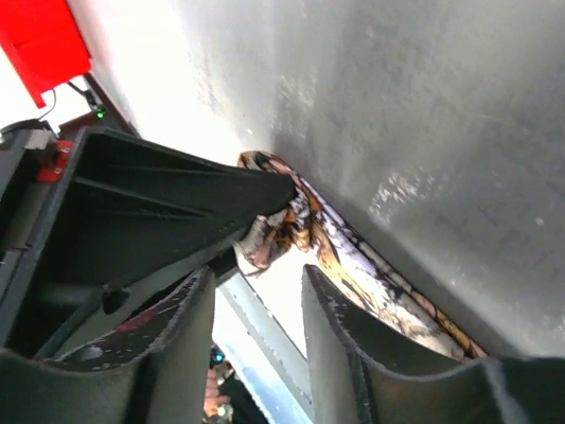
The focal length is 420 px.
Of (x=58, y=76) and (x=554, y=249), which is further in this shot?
(x=58, y=76)

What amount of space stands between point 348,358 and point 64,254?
10.0cm

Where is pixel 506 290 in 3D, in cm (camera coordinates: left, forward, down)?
(-5.4, 10.1, 1.9)

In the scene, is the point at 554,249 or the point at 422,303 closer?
the point at 554,249

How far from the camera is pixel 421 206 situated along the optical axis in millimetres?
112

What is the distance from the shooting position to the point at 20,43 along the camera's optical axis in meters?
0.402

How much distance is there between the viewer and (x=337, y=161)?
137 millimetres

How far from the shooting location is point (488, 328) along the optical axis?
11.4 cm

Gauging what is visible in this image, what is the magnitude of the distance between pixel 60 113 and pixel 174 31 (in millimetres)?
418

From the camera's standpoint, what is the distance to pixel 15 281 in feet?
0.363

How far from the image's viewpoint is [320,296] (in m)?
0.112

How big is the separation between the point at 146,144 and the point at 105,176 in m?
0.019

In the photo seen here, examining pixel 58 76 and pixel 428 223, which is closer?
pixel 428 223

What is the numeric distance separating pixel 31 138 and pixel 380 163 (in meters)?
0.116

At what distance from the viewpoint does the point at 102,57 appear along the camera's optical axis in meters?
0.410

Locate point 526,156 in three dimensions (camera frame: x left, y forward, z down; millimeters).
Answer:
(-46, 79, -10)

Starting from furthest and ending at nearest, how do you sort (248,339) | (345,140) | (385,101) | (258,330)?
(248,339), (258,330), (345,140), (385,101)

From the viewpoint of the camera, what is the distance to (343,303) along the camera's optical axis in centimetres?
10.6

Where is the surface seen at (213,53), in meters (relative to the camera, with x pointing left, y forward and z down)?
(0.029, 0.177, -0.068)

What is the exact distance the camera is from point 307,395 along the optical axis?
14.22 inches

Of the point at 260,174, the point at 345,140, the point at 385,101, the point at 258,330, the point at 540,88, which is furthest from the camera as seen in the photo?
the point at 258,330

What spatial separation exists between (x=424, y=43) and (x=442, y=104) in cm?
1.3

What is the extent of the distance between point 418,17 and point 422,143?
0.094 feet
